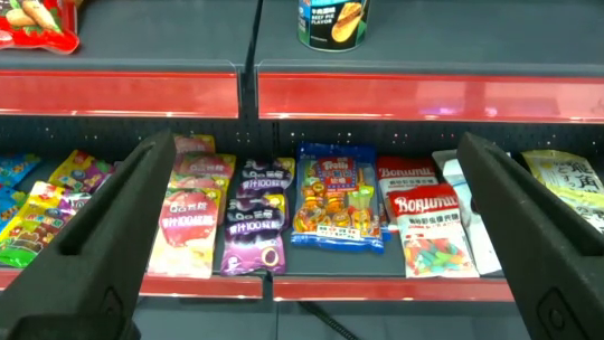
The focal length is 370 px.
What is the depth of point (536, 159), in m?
0.77
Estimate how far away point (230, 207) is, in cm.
68.1
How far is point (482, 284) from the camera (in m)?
0.61
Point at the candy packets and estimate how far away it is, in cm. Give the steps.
Position in the image: (337, 199)
Edges: (297, 194), (378, 200)
Size in pixels = sqrt((378 - 297)**2 + (200 - 194)**2) = 81 px
Actual size ~ 14.7 cm
Distance from the camera = focal length * actual size / size in pixels = 370 * 14.7 / 81 = 67.1 cm
